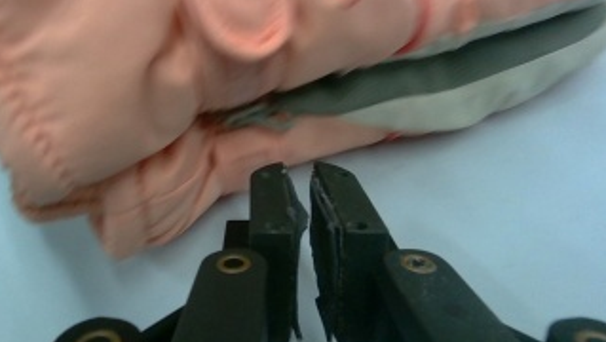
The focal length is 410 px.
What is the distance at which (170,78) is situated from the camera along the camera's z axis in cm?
10.5

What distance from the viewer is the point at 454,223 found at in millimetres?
142

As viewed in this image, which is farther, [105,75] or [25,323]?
[25,323]

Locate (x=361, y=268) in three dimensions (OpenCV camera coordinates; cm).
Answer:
(1.1, 1.8, 7.7)

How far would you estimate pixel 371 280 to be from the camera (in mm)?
78

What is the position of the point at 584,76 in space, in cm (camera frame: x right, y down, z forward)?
(10.7, -3.6, 16.9)

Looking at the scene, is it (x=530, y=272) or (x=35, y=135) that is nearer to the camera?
(x=35, y=135)

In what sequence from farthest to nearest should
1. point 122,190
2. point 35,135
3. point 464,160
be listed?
point 464,160 → point 122,190 → point 35,135

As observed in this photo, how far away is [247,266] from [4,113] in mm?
70

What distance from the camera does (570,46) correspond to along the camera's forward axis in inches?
5.85

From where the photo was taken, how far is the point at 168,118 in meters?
0.112

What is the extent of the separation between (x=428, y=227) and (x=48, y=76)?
0.121 m

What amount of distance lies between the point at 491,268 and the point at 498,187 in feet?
0.098

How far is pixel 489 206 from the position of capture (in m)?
0.144

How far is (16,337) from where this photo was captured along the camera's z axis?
134 mm

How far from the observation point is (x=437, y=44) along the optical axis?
0.141 m

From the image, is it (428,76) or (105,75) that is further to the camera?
(428,76)

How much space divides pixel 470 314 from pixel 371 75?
102 mm

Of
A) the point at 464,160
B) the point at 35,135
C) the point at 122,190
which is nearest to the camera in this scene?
the point at 35,135

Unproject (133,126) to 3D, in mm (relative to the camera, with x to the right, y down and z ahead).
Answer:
(-44, -12, 105)

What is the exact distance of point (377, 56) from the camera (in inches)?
5.23

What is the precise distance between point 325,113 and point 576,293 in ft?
0.300
